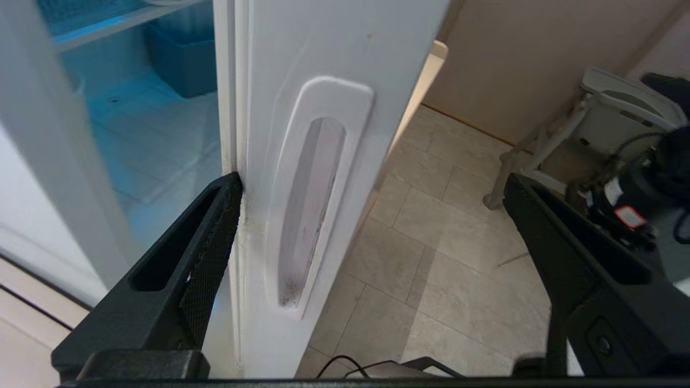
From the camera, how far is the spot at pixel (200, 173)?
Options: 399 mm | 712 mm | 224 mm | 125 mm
399 mm
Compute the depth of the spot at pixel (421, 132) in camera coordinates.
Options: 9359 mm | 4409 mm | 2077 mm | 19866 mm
2077 mm
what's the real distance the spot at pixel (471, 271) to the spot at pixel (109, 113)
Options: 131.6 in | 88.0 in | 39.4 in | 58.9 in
58.9 in
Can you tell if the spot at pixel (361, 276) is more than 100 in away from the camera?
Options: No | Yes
No
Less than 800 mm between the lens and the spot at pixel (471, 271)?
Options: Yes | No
No
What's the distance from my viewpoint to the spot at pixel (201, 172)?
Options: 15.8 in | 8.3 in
15.8 in
